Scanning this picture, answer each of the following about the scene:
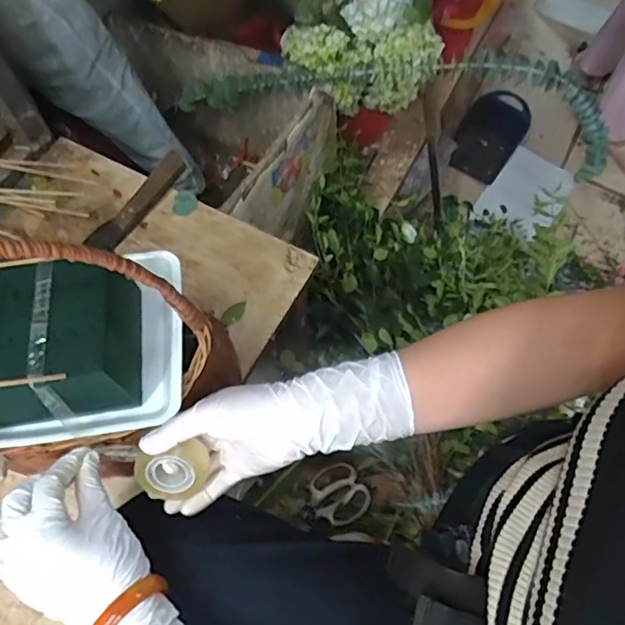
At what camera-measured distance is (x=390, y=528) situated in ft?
3.029

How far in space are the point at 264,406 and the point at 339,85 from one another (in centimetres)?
71.1

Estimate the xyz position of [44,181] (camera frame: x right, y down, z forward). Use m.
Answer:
(-0.362, -0.177, 0.744)

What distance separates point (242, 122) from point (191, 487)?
93.7cm

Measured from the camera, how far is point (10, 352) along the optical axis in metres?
0.395

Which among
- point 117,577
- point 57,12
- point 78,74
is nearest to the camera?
point 117,577

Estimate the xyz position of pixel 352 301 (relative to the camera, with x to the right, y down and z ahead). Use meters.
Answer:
(0.071, -0.020, 0.978)

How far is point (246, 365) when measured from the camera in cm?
61.8

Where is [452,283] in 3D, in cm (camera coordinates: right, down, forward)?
(28.4, -5.8, 110.9)

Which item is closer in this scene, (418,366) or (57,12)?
(418,366)

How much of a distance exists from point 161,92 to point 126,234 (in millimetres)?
699

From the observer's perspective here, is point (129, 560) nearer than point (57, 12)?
Yes

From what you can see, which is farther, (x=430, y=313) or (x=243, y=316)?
(x=430, y=313)

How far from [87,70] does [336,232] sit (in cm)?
48.1

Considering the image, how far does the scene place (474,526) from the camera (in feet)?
1.343

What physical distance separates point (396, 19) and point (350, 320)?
528 millimetres

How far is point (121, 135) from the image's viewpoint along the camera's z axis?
989mm

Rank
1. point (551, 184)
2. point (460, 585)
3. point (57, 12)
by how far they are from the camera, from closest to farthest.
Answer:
point (460, 585)
point (57, 12)
point (551, 184)

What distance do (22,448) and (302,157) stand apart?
659 millimetres

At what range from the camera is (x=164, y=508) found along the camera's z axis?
0.452 meters

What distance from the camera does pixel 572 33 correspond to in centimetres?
237.0

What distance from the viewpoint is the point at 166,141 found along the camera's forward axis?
102.5 centimetres

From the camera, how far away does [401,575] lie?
344mm
